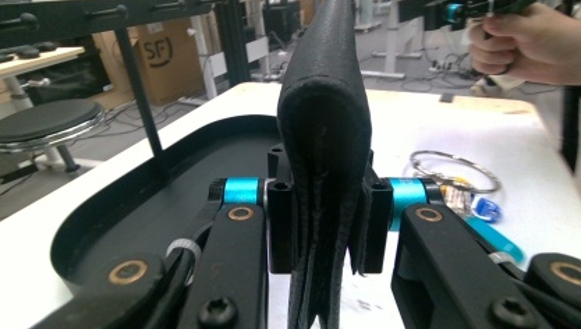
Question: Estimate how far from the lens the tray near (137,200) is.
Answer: 33 cm

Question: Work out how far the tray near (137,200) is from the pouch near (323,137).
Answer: 32 cm

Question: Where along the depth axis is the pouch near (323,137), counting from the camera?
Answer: 7 cm

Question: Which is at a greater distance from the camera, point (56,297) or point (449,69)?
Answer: Point (449,69)

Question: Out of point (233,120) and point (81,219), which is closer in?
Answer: Point (81,219)

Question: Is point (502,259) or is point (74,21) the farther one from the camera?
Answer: Point (74,21)

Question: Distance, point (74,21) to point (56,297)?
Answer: 21 cm

